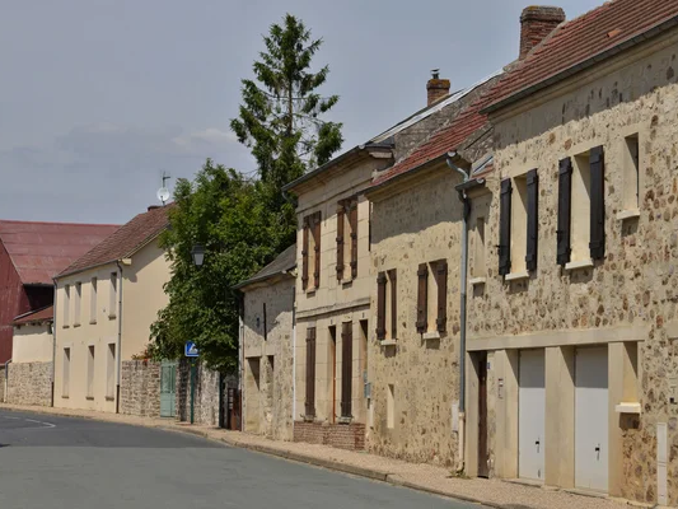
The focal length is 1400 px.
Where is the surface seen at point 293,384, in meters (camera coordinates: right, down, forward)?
(-1.14, 3.25, 34.93)

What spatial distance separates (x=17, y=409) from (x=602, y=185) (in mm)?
42551

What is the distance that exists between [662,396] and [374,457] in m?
11.0

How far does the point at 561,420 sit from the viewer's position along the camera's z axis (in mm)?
19872

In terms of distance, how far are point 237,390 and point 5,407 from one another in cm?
2232

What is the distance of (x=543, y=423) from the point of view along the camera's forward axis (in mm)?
20825

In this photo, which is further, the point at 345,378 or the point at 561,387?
the point at 345,378

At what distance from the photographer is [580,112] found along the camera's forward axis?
63.6 ft

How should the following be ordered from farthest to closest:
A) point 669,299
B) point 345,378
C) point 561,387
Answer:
1. point 345,378
2. point 561,387
3. point 669,299

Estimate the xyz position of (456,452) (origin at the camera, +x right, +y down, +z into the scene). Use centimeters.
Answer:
(197, 333, 2360)

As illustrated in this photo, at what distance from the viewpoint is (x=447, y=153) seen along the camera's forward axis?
24039 millimetres

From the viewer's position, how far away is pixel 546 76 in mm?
20794

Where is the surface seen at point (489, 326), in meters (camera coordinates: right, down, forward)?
(2.41, 1.15, 22.51)

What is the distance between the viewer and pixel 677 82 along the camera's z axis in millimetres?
16782

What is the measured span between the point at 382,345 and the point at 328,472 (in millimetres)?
5135

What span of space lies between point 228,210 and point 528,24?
1505 cm

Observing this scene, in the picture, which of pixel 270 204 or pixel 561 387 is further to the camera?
pixel 270 204

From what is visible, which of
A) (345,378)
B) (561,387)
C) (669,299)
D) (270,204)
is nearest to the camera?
(669,299)

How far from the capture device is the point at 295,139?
170ft

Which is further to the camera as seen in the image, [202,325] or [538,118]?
[202,325]

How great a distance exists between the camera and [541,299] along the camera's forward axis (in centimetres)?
2056

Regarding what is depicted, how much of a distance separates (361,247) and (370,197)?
5.33 feet

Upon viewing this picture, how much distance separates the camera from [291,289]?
118 ft
